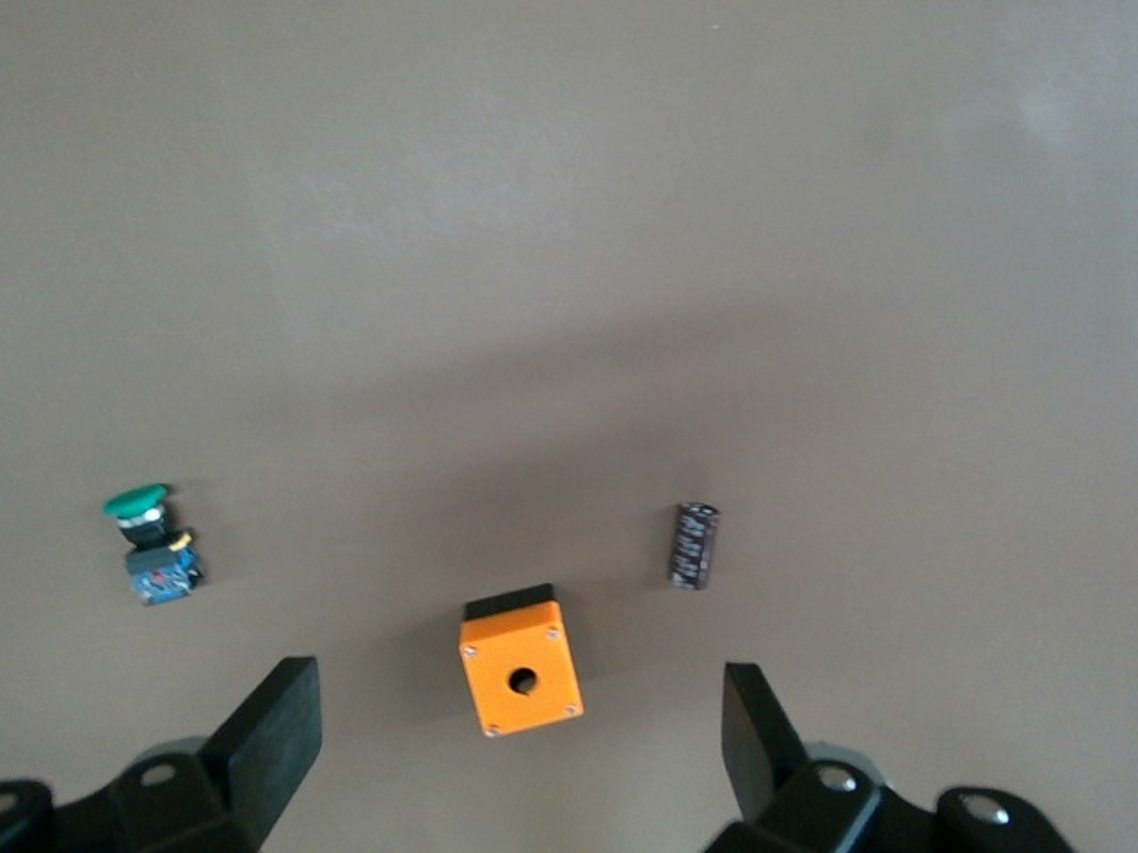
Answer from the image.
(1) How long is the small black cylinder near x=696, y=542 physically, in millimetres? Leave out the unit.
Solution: 69
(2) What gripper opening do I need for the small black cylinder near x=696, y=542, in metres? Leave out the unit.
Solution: 0.034
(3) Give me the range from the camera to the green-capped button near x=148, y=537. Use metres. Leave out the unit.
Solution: 0.466
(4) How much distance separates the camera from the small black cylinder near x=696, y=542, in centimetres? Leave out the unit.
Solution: 52.3
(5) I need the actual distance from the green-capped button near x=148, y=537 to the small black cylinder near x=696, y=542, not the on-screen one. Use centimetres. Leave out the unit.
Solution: 38.8
